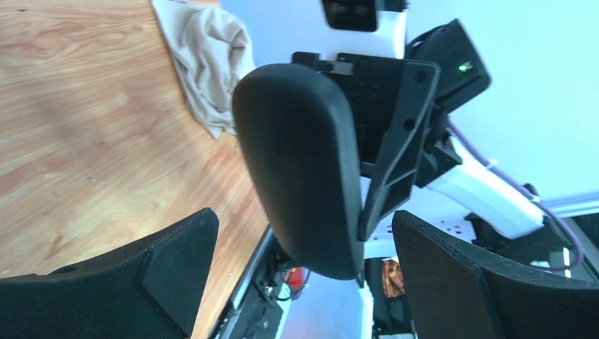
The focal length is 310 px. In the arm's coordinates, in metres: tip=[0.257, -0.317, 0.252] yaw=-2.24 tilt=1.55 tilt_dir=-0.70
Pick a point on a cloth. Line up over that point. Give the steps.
Cloth: at (205, 32)
Going straight down, the gripper lands at: (42, 281)
Error right in the picture ≈ 0.012 m
Error up in the picture ≈ 0.370 m
Picture right, in the arm's axes = (cos(yaw), sin(yaw)) = (cos(-2.24), sin(-2.24)) = (-0.620, -0.784)
Picture up, in the arm's axes = (-sin(yaw), cos(yaw)) = (0.784, -0.620)
Move = error right × picture right + error up × picture up = 0.012 × (-0.620, -0.784) + 0.370 × (0.784, -0.620) = (0.283, -0.239) m
Target = tip + move = (0.257, -0.317) + (0.283, -0.239) = (0.540, -0.556) m
Length of the move = √(0.283² + (-0.239)²) = 0.370 m
Lined up to begin with (within 0.02 m)? 0.370 ≥ 0.02, so no
